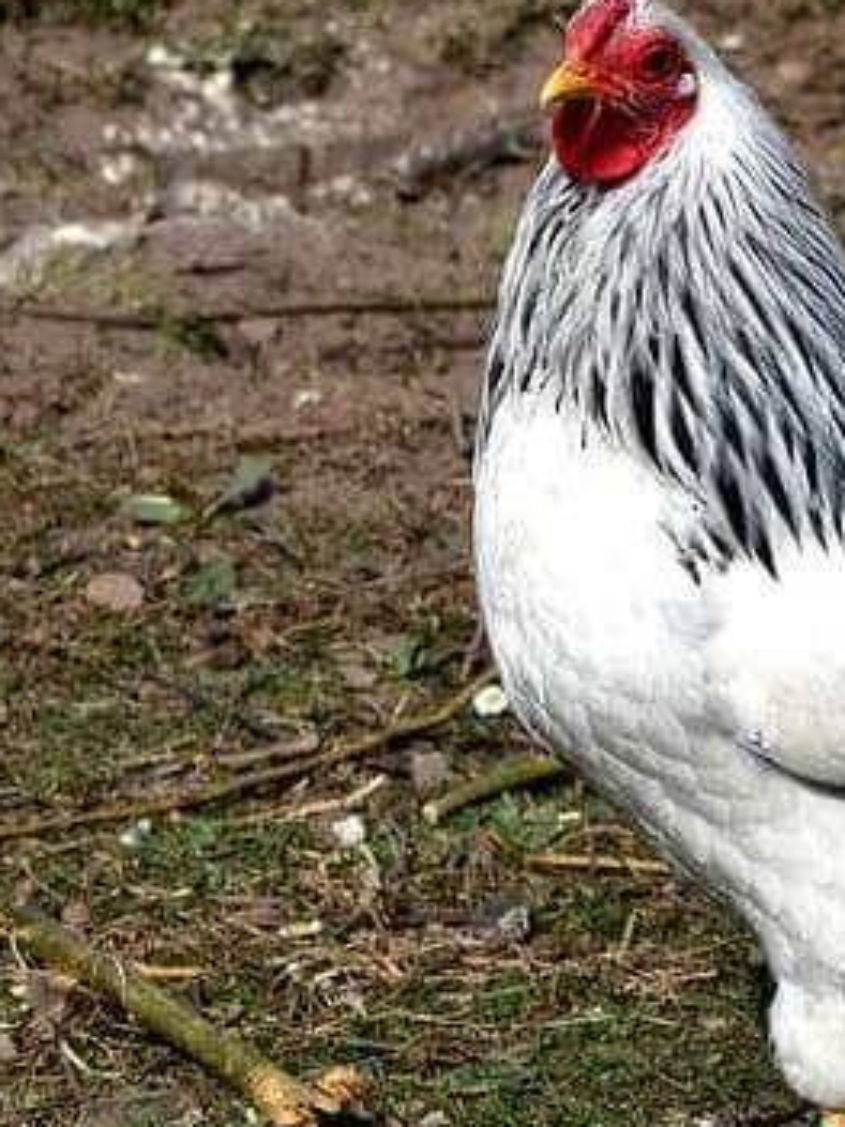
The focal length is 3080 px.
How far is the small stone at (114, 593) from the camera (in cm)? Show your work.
Endpoints: (84, 593), (145, 593)
Actual size ≈ 12.0 cm
Apparent size = 145 − 84 = 61 px
Depth = focal length × actual size ÷ apparent size = 3080 × 12.0 ÷ 61 = 605.9 cm
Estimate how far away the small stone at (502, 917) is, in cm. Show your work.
Endpoints: (472, 917), (534, 917)
Actual size ≈ 10.5 cm
Apparent size = 534 − 472 = 62 px
Depth = focal length × actual size ÷ apparent size = 3080 × 10.5 ÷ 62 = 521.6 cm
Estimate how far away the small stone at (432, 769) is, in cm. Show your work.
Endpoints: (422, 748), (436, 795)
Actual size ≈ 8.9 cm
Apparent size = √((436 − 422)² + (795 − 748)²) = 49 px
Depth = focal length × actual size ÷ apparent size = 3080 × 8.9 ÷ 49 = 559.4 cm
